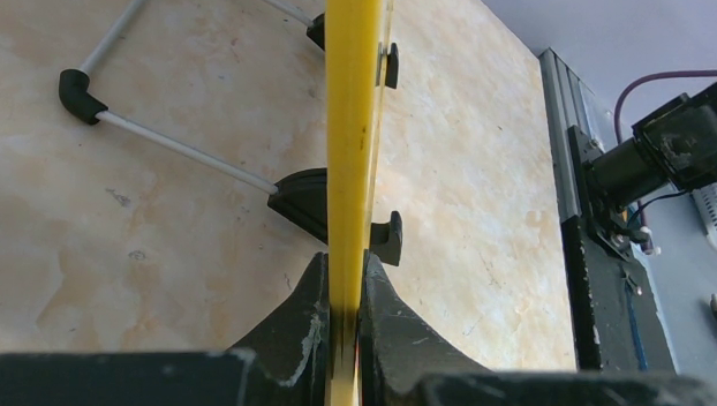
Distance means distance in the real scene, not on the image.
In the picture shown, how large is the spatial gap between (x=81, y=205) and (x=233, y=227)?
64 millimetres

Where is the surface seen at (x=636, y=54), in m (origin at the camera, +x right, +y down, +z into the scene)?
(0.438, -0.234, 0.790)

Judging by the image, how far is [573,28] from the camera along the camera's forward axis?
77.8cm

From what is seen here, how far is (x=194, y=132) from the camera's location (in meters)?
0.240

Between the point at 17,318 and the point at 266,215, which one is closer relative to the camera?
the point at 17,318

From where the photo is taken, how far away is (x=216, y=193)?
230 millimetres

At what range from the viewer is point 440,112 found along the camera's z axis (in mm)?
429

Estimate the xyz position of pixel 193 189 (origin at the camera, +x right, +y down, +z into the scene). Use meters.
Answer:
(-0.075, -0.006, 0.223)

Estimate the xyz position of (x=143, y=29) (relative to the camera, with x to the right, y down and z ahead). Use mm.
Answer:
(-111, -89, 252)

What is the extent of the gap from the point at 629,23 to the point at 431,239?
2.097 ft

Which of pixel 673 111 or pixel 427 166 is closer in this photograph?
pixel 427 166

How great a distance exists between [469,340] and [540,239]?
16.8 cm

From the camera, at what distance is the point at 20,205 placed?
0.171 metres

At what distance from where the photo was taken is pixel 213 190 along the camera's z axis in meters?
0.230

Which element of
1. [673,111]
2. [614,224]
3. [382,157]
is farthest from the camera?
[614,224]

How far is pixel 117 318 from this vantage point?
0.174 m

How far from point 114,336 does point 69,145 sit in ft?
0.260

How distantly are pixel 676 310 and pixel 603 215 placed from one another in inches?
5.83

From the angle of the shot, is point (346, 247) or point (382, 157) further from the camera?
point (382, 157)

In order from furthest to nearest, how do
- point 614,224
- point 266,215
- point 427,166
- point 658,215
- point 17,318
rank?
point 658,215 > point 614,224 > point 427,166 > point 266,215 > point 17,318

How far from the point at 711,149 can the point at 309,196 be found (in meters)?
0.425

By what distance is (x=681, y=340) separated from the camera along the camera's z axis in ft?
1.721

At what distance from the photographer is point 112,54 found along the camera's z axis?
231mm
